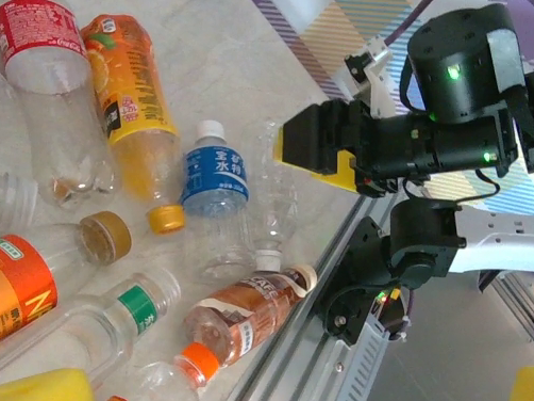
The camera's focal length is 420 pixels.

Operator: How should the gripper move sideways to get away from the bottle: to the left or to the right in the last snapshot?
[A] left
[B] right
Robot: B
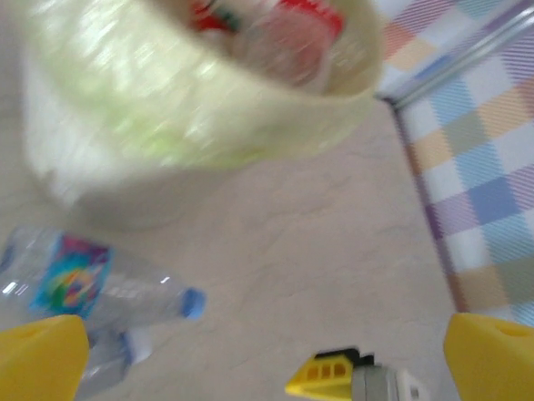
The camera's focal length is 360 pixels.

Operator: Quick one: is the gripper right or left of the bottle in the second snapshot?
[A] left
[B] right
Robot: B
